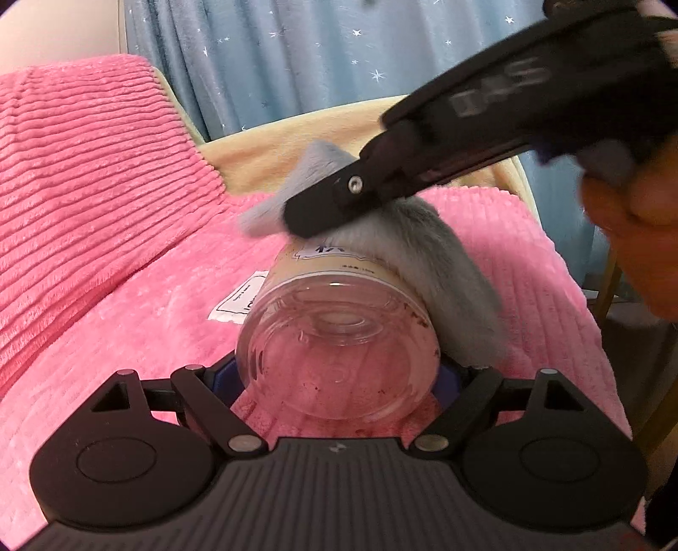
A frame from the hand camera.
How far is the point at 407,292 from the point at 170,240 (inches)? 17.6 inches
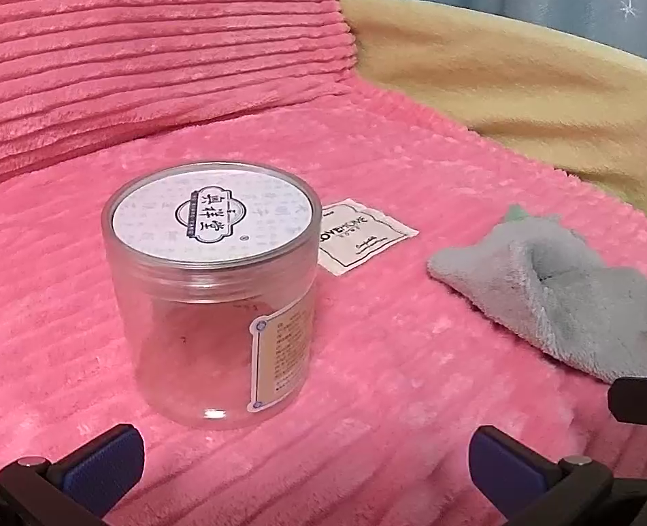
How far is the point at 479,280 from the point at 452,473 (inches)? 4.7 inches
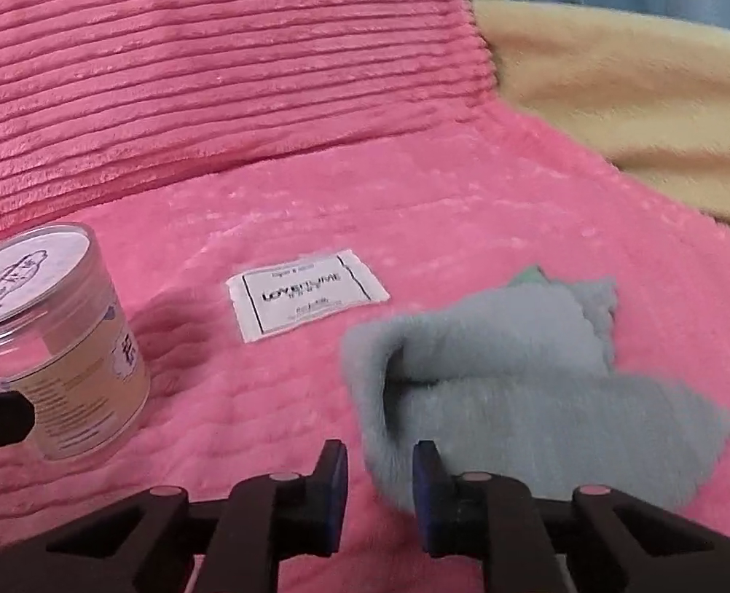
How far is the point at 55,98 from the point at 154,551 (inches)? 19.3 inches
